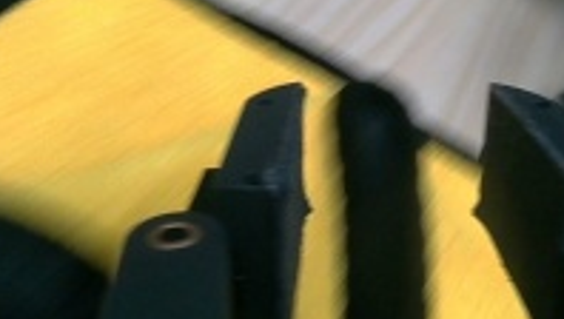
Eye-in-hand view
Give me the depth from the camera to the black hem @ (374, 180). 0.182 m.
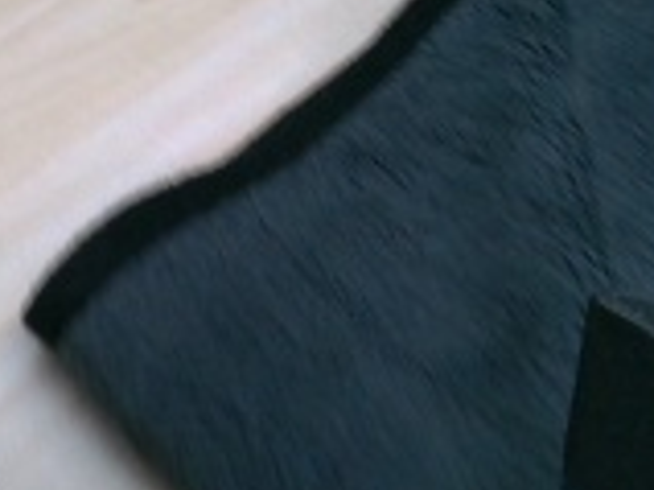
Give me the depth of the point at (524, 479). 0.151 m.
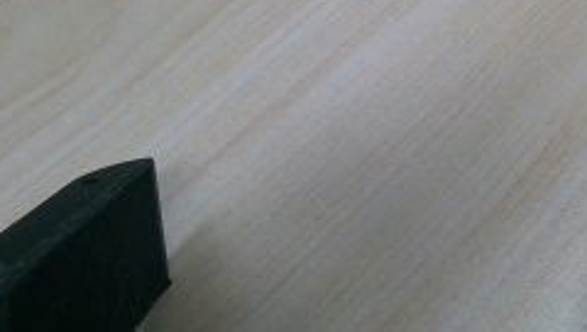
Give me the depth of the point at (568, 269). 0.092 m.
